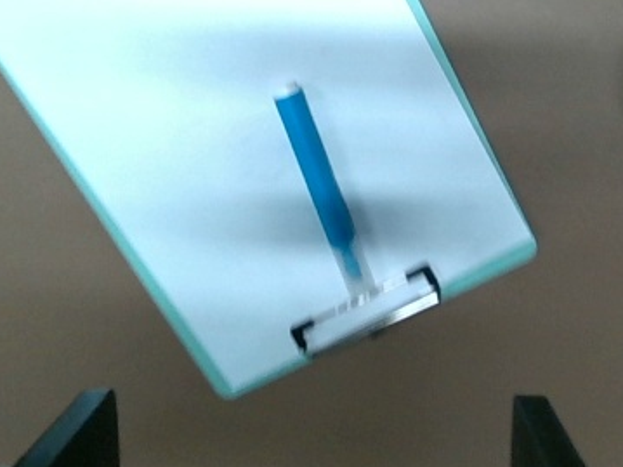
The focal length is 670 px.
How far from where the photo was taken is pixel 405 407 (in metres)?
0.445

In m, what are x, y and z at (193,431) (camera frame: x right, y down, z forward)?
(-0.076, 0.129, 0.462)

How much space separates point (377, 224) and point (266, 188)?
0.225 feet

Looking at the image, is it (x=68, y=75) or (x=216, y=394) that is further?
(x=216, y=394)

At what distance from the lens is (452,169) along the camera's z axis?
15.03 inches

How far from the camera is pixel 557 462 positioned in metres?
0.120

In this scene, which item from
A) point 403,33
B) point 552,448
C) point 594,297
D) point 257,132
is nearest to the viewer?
point 552,448

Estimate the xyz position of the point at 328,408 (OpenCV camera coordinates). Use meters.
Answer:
(0.012, 0.113, 0.449)

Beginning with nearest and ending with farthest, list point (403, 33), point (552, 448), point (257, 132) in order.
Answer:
point (552, 448)
point (403, 33)
point (257, 132)

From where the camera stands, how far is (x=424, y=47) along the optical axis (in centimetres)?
35.8

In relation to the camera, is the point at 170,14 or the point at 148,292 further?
the point at 148,292

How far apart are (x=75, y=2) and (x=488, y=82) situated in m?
0.231

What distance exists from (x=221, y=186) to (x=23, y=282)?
0.140m

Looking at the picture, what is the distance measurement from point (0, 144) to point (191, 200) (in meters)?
0.114

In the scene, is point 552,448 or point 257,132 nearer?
point 552,448

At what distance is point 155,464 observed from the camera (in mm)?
474

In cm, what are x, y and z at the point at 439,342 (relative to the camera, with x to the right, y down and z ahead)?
(8.1, 6.8, 42.6)

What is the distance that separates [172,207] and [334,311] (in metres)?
0.115

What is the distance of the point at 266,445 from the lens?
46.3cm

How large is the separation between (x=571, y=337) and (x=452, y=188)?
0.128 meters

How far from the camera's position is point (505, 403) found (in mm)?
439

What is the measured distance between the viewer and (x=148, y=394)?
0.454 meters

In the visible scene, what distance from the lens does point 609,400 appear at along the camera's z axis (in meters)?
0.433
